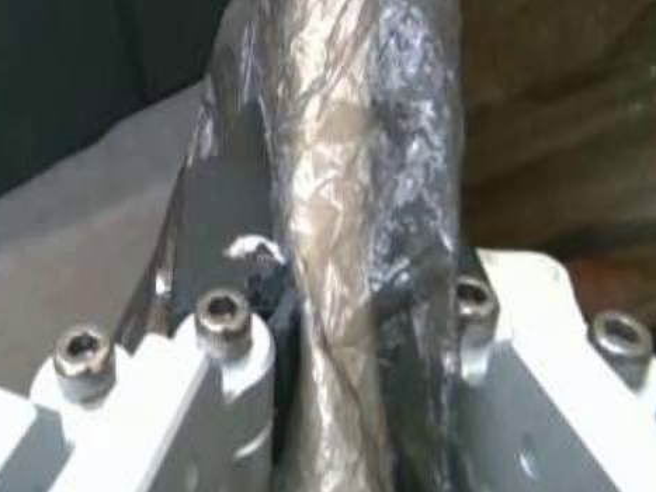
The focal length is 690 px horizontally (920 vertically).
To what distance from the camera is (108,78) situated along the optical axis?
35.4cm

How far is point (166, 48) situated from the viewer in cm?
37.6

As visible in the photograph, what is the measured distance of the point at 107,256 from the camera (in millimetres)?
398

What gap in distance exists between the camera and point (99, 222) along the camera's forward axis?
14.87 inches

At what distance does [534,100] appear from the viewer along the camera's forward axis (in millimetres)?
233

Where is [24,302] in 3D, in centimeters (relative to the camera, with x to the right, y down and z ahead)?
(-17.8, 2.6, 38.6)

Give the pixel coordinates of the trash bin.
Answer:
(381, 62)

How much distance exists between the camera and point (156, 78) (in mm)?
384

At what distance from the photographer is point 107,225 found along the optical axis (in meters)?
0.382

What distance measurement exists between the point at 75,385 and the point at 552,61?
0.588 feet

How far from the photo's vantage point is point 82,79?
0.342 metres

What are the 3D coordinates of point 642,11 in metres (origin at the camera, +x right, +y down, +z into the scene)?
(0.092, -0.053, 0.217)
